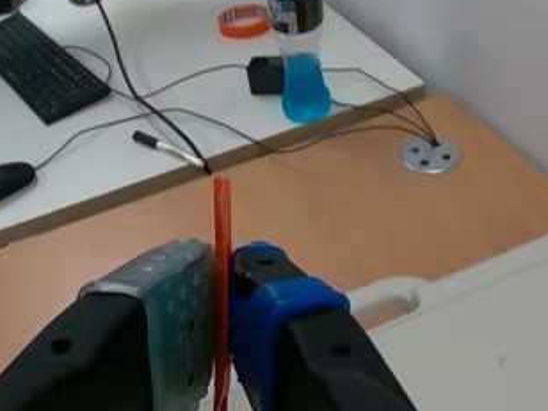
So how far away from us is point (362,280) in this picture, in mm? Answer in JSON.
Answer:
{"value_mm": 760}
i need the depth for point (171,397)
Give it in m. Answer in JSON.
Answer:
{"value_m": 0.111}
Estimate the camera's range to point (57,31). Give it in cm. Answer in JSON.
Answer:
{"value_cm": 132.8}
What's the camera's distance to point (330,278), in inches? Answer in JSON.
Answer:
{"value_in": 30.3}
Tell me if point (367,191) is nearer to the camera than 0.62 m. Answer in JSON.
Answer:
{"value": false}
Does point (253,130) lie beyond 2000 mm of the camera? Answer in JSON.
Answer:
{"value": false}
